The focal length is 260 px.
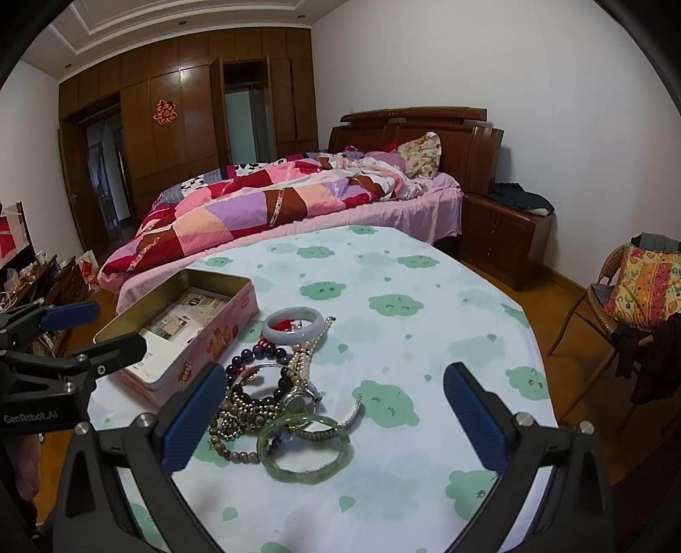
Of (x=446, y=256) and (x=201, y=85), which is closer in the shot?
(x=446, y=256)

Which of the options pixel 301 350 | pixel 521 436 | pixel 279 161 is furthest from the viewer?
pixel 279 161

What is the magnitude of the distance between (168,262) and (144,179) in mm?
2603

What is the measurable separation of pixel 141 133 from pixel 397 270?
11.368 feet

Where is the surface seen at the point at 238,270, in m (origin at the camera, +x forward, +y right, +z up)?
(0.443, -0.166, 0.036)

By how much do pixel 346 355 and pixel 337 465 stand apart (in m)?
0.125

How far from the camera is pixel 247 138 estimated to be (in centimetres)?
347.8

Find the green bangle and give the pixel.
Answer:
(304, 448)

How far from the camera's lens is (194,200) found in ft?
3.583

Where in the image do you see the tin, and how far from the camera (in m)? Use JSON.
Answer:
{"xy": [179, 323], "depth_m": 0.325}

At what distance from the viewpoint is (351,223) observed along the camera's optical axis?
1.149 meters

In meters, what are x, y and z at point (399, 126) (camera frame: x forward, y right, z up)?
(1.874, 0.576, 1.415)

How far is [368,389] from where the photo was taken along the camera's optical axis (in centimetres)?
23.4

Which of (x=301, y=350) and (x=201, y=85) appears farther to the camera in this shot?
(x=201, y=85)

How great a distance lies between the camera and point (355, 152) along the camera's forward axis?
2167 millimetres

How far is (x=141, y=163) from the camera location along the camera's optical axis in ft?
7.411

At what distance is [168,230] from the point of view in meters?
0.909

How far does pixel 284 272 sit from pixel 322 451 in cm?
30.6

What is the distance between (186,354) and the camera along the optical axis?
22.4 cm
